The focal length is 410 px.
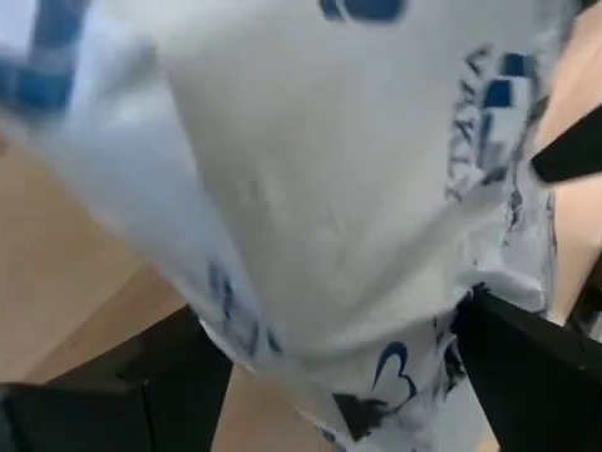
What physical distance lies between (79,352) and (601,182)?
1.004ft

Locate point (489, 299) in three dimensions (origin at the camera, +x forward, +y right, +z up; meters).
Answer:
(0.093, 0.044, -0.017)

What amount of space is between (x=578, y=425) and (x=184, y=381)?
64 millimetres

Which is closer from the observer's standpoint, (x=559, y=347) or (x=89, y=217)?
(x=559, y=347)

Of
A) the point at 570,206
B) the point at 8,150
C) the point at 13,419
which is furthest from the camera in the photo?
the point at 570,206

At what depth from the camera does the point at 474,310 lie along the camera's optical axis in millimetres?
93

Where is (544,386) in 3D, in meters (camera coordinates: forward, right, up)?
(0.070, 0.043, -0.028)

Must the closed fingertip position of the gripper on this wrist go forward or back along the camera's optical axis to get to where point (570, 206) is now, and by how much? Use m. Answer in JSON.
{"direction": "forward", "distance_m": 0.132}

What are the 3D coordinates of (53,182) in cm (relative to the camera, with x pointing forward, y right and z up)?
(10.6, -6.4, 1.1)

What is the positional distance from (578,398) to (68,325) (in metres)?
0.115

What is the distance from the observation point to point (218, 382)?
8.7 cm

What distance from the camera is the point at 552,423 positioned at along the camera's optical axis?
6.8 cm

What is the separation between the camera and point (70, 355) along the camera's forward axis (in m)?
0.109

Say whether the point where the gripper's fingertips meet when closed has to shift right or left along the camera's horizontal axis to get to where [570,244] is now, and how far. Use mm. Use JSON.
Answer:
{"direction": "right", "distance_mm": 152}

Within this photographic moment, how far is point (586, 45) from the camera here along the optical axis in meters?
0.249

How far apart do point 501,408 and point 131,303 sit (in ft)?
0.319

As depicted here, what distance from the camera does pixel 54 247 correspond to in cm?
10.6

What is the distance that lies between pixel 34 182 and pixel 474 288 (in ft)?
0.372

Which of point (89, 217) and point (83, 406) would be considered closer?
point (83, 406)

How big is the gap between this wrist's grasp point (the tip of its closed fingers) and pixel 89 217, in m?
0.073

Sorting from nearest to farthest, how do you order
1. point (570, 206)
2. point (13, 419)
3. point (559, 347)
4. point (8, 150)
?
point (13, 419) → point (559, 347) → point (8, 150) → point (570, 206)

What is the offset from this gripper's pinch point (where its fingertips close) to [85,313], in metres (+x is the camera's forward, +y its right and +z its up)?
(0.001, -0.071, -0.003)

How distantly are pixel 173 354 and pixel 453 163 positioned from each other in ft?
0.229

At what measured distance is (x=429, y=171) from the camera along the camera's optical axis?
8.8 centimetres

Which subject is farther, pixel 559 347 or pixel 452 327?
pixel 452 327

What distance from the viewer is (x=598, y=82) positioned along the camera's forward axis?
0.258 meters

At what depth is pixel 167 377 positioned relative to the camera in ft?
0.204
